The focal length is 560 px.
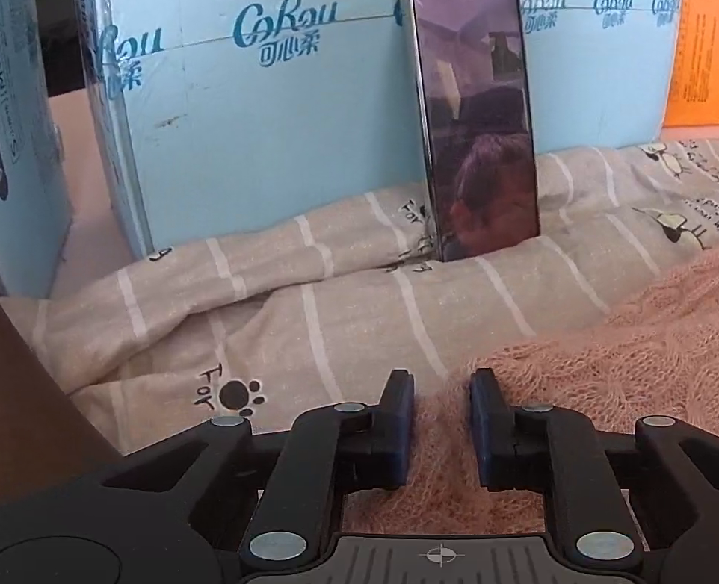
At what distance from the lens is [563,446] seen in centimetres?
8.5

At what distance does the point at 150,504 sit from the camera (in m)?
0.071

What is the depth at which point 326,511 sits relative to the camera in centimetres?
7.1

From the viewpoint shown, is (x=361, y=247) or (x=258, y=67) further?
(x=361, y=247)

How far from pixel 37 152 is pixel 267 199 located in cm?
17.6

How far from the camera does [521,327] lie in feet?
0.823

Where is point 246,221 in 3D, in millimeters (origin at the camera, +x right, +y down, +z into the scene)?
(-57, -34, 275)

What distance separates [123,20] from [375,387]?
0.186 m

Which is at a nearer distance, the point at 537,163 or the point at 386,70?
the point at 386,70

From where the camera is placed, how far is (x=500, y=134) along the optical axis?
0.293 metres

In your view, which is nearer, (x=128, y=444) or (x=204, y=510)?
(x=204, y=510)

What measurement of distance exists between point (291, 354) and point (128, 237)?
13.1cm

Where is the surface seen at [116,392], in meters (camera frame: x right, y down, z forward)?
(-0.097, 0.041, 0.206)

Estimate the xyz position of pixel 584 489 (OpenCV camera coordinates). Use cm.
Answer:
(3.1, 2.9, 7.1)

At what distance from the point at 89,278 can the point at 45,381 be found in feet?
0.536

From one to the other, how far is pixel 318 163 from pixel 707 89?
0.489 m

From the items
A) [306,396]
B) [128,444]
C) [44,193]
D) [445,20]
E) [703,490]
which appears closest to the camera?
[703,490]

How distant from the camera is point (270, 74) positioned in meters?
0.244

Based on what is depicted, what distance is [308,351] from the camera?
0.242 metres

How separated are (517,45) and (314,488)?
0.281 metres

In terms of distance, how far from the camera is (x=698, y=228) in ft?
0.958

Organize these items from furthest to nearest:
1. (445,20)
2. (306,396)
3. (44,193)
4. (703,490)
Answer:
1. (44,193)
2. (445,20)
3. (306,396)
4. (703,490)

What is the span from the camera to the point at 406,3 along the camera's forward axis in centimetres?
25.2
